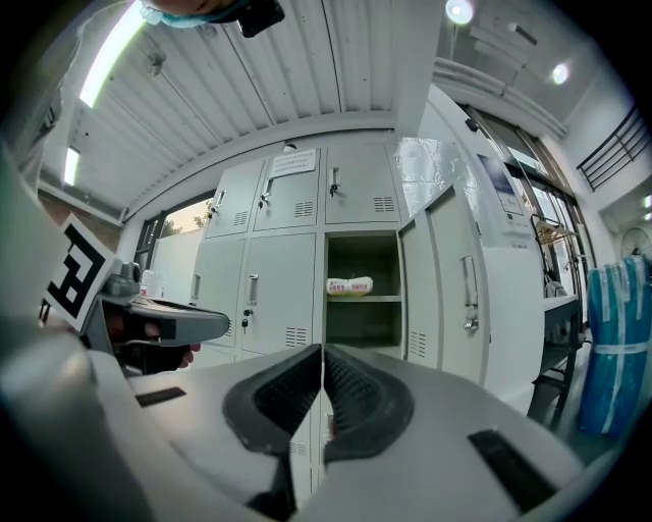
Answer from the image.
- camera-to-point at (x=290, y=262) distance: 50.2 centimetres
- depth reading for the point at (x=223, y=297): 51.6 centimetres
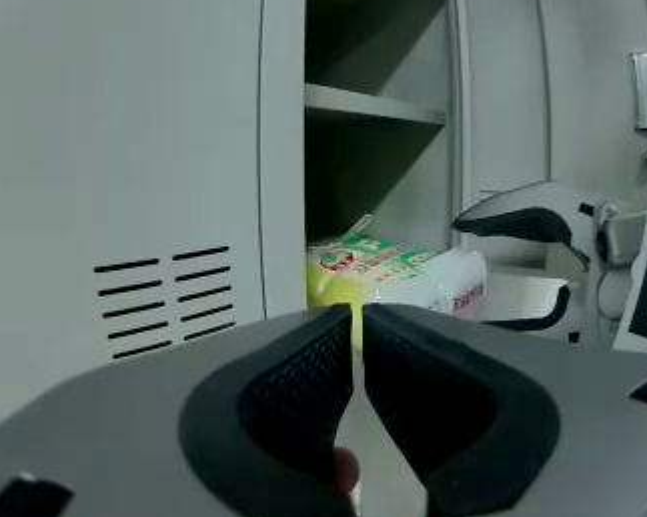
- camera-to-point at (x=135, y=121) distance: 11.4 centimetres
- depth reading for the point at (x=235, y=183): 15.5 centimetres
